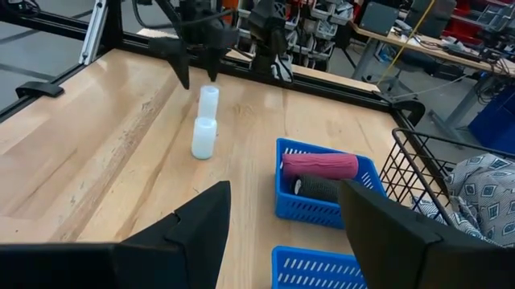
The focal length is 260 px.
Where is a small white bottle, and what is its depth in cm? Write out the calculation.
Pixel: (204, 129)
Edge pixels: (201, 159), (207, 117)
Size in pixels = √((207 - 201)² + (159 - 117)²) = 42 px
Real size ≈ 6.6 cm
Depth = focal length · real size / size in pixels = 260 · 6.6 / 42 = 40.9 cm
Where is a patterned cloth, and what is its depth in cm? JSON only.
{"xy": [479, 181], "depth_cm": 34.5}
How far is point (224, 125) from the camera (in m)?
0.487
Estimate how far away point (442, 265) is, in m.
0.053
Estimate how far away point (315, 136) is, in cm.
52.9
